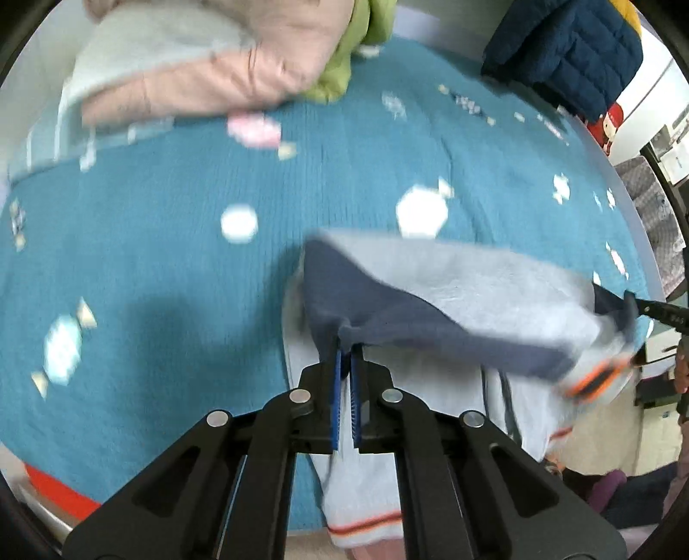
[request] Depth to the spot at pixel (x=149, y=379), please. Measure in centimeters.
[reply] approximately 19.3 cm
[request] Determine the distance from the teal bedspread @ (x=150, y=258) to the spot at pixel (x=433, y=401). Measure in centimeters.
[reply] approximately 33.6 cm
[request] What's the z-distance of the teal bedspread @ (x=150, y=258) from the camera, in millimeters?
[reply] approximately 236 mm
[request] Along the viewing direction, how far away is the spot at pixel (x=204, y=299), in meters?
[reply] approximately 0.236 m
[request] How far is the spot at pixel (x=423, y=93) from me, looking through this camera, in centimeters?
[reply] approximately 46.7 cm
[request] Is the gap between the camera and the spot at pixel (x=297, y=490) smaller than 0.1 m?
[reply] no
